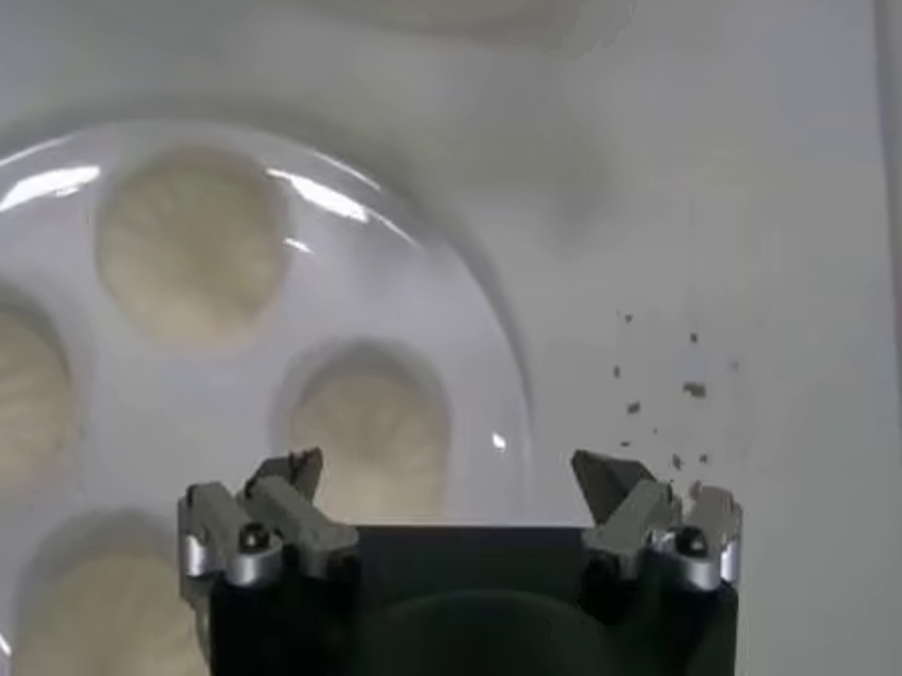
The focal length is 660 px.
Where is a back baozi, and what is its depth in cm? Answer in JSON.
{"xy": [370, 428], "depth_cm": 32.0}
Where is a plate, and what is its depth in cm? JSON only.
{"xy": [473, 315], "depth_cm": 32.5}
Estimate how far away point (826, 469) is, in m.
0.383
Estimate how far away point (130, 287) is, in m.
0.297
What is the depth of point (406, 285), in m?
0.322
